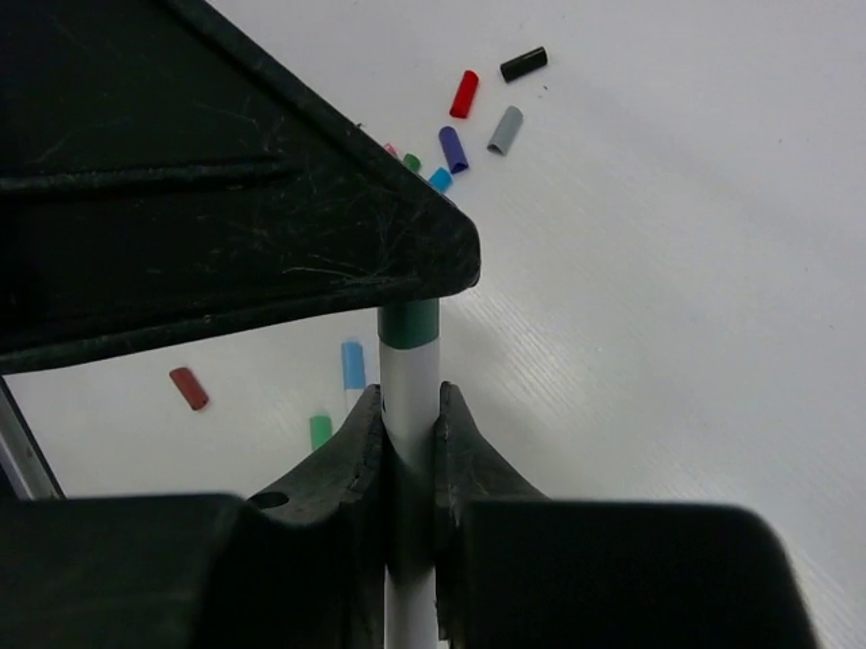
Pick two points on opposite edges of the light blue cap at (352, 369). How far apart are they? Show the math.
Physical size ≈ 3.0 cm
Opposite edges: (350, 341), (355, 388)
Size in pixels = sqrt((355 - 350)^2 + (388 - 341)^2) = 47 px
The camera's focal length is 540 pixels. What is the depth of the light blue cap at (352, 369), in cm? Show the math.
Distance = focal length * physical size / size in pixels = 540 * 3.0 / 47 = 34.5 cm
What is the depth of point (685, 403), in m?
0.29
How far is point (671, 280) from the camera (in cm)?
30.4
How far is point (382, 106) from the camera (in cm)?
37.6
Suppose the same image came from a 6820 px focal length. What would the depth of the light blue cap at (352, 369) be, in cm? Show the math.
Distance = focal length * physical size / size in pixels = 6820 * 3.0 / 47 = 435.3 cm
